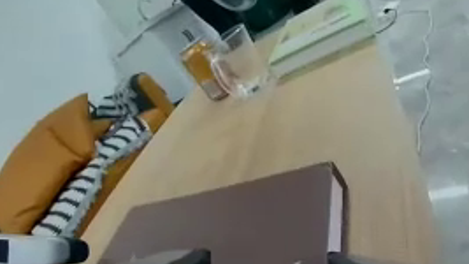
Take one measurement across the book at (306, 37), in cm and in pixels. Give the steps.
True size ≈ 17.1 cm
Edge pixels: (271, 54), (370, 8)
Apparent size = √((370 − 271)² + (54 − 8)²) = 109 px
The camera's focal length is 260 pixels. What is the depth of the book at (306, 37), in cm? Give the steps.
Depth = focal length × true size ÷ apparent size = 260 × 17.1 ÷ 109 = 40.8 cm
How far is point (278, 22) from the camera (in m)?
3.506
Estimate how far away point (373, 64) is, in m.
0.296
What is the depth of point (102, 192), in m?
1.024
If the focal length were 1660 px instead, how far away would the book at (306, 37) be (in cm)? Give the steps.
Depth = focal length × true size ÷ apparent size = 1660 × 17.1 ÷ 109 = 260.4 cm
